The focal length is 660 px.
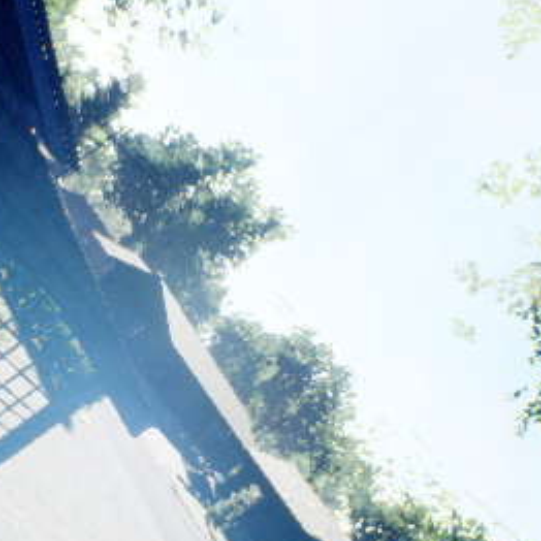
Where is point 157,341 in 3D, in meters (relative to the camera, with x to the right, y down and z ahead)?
(-8.64, 5.52, 48.55)

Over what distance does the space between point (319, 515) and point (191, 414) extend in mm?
14181

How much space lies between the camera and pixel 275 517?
4455cm

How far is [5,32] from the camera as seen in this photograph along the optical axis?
5.71 metres

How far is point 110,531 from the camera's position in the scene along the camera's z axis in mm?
16545

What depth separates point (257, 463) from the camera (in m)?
46.3

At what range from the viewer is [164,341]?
4875 centimetres

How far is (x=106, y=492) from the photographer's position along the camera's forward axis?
19067 millimetres

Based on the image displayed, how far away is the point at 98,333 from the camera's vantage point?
7.25 metres

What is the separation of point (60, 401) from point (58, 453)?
9.81 meters

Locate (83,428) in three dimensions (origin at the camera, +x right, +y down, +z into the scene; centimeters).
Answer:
(-668, 564, 2215)

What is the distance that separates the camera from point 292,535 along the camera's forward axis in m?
43.3

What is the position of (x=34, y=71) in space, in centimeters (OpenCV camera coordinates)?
(-197, -160, 549)

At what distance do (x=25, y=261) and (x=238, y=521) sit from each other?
1678 inches

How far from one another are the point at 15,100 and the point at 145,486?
23.1 meters

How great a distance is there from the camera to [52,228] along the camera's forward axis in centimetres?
630

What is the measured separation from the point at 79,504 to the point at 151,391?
3586 centimetres

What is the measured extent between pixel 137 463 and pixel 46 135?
2441 cm
